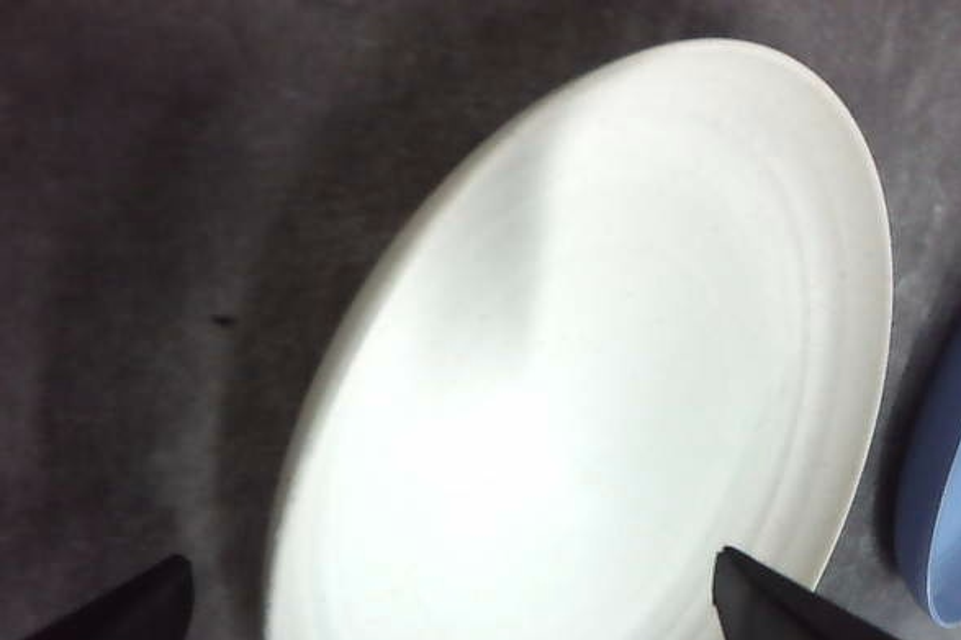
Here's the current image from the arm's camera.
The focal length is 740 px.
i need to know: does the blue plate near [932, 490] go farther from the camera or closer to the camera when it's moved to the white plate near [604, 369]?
closer
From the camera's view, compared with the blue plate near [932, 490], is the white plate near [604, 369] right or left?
left
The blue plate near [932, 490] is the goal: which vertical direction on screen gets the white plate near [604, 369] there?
down
